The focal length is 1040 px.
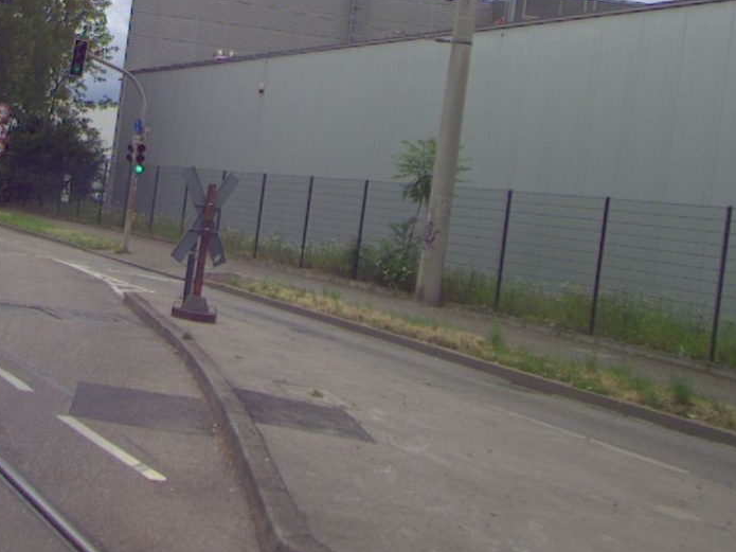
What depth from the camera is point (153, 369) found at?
9.58 meters

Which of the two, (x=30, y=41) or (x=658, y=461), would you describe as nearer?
(x=658, y=461)

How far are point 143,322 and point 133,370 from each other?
14.2 ft

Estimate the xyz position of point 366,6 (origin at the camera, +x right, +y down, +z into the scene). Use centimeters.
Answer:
(-9, -1220, 4974)

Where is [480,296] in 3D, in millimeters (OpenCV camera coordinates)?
(2303, 389, 23742)

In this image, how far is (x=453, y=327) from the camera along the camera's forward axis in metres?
19.0

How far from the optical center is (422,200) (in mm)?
25429

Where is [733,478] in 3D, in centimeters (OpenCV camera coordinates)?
(309, 168, 1026)

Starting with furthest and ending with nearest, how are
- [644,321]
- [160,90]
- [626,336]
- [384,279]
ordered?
[160,90]
[384,279]
[644,321]
[626,336]

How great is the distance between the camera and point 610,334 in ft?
68.8

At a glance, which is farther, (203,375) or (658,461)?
(658,461)

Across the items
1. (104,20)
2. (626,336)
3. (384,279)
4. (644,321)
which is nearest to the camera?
(626,336)

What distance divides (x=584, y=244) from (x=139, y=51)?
28.9 meters

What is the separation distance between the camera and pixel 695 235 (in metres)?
23.6

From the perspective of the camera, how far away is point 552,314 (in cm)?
2232

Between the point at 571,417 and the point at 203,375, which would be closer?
the point at 203,375

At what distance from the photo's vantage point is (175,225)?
38480 millimetres

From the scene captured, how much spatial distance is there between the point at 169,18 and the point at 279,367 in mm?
40829

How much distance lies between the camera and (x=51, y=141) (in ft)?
200

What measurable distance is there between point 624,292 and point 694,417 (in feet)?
29.0

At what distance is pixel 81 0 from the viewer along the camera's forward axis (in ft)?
165

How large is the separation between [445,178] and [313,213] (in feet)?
38.2

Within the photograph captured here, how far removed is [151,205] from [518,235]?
14.8 meters
